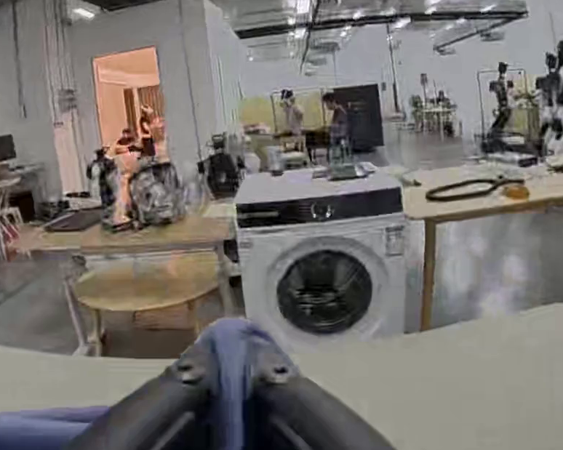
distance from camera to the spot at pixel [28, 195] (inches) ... 199
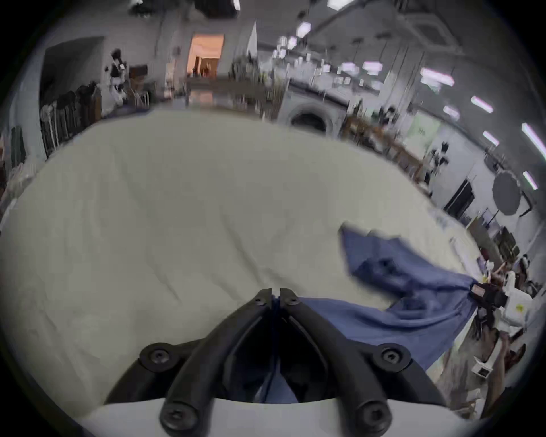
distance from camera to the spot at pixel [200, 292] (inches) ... 6
